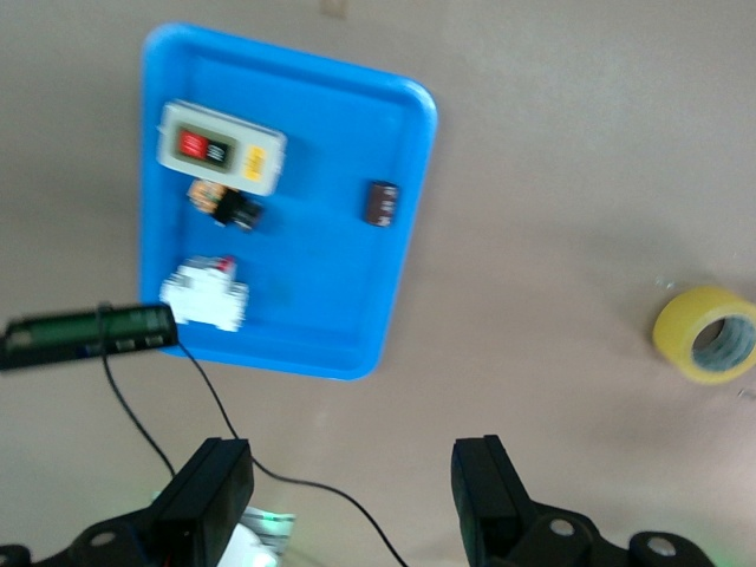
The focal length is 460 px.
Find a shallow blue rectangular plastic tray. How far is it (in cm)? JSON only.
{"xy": [321, 271], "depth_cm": 51.3}
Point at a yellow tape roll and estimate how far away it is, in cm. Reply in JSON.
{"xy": [717, 363], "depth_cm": 55.6}
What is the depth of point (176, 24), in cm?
38.6
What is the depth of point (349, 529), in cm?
68.6
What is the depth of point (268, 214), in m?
0.483
